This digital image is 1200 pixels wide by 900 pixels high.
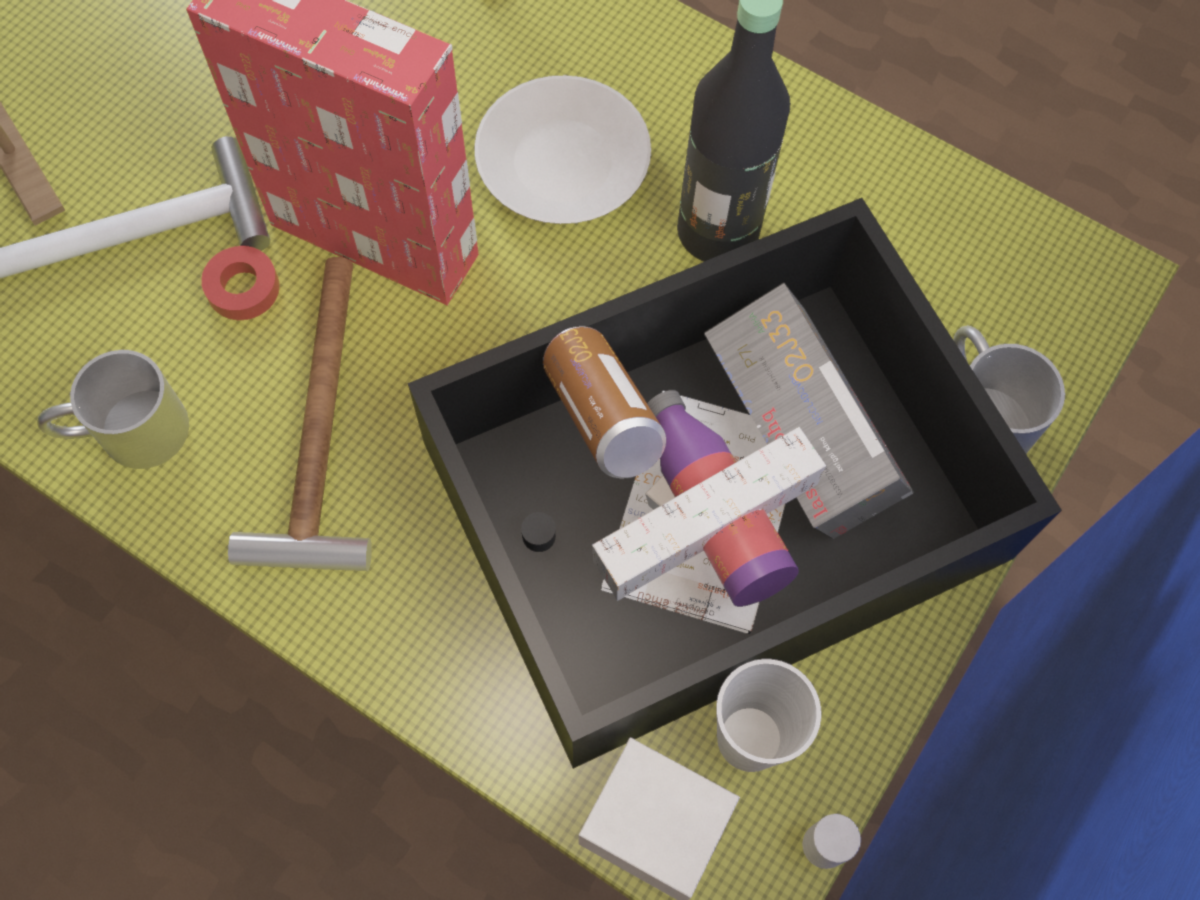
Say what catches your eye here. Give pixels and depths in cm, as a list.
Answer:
- bottle [734, 139]: 102.5 cm
- box [813, 402]: 104.8 cm

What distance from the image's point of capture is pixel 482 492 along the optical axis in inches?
43.61

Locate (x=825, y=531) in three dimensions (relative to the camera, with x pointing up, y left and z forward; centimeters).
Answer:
(-6.5, -17.9, 105.8)

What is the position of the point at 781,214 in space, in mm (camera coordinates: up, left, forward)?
(216, -166, 1219)

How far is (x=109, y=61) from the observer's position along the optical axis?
1.272 meters

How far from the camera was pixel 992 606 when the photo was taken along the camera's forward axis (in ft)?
6.746

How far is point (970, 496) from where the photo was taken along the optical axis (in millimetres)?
1092

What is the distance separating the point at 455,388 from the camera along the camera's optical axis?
1.029 metres

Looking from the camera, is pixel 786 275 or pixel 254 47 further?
pixel 786 275

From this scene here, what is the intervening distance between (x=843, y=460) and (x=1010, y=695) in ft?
2.123

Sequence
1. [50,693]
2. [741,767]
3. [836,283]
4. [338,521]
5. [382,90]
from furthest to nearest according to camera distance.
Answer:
[50,693] > [836,283] > [338,521] > [741,767] > [382,90]

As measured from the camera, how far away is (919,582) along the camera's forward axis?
983 millimetres

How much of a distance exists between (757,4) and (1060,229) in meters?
0.437

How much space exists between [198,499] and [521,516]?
0.269 m

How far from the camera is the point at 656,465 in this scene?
1.108 metres

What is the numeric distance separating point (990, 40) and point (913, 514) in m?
1.656

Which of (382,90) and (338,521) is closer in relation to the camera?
(382,90)

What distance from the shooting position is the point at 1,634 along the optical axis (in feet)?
6.602
